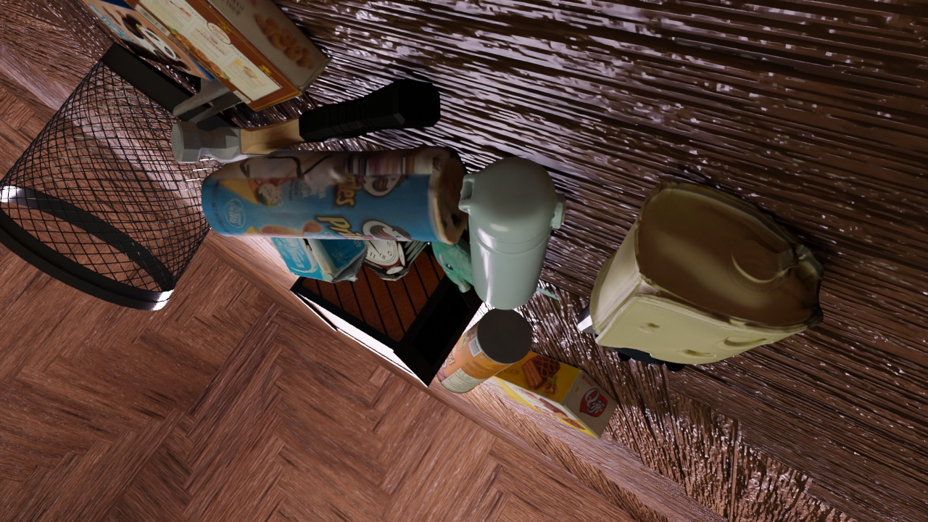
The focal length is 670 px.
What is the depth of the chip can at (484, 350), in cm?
94.1
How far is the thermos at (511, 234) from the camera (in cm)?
55.8
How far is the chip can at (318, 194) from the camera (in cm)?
57.5
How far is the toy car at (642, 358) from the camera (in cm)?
62.8
